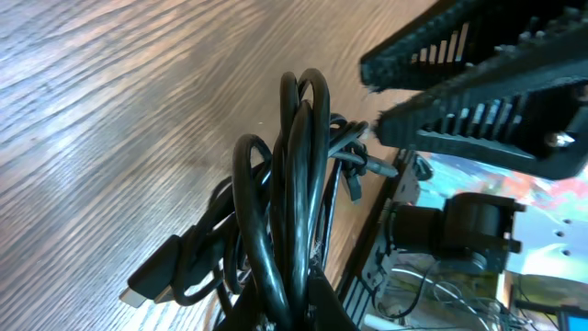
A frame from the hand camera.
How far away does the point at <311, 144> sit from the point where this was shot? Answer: 7.9 centimeters
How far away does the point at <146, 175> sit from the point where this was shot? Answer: 21.6 centimeters
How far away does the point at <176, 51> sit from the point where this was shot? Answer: 23.1 centimeters
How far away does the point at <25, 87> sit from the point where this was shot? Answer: 16.8 centimeters
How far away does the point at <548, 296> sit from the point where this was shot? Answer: 118.5 centimeters
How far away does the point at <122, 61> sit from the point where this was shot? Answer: 20.4 centimeters
